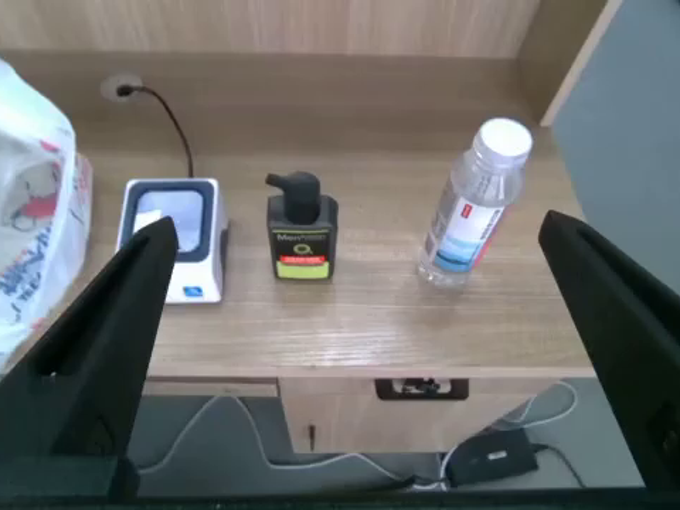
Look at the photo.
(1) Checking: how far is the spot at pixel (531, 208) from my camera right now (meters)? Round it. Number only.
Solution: 0.57
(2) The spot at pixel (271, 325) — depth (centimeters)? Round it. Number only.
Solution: 47
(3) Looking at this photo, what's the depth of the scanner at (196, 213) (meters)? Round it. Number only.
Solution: 0.46
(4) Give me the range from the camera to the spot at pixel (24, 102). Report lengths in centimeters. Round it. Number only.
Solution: 48
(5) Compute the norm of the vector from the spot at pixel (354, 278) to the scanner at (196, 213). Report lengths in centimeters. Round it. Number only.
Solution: 18
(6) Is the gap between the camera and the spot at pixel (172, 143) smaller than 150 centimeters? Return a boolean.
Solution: true
